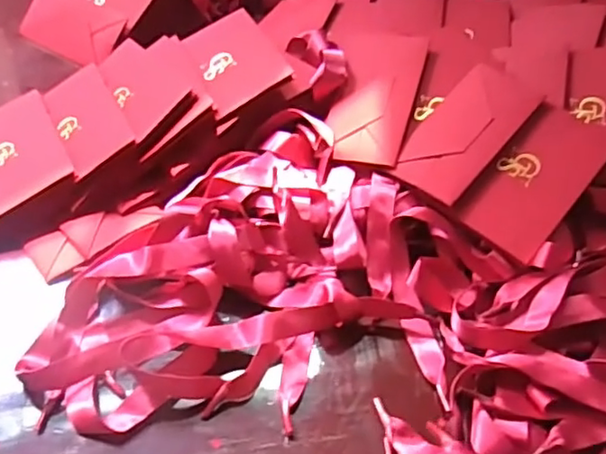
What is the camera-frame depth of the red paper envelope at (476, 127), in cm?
50.6
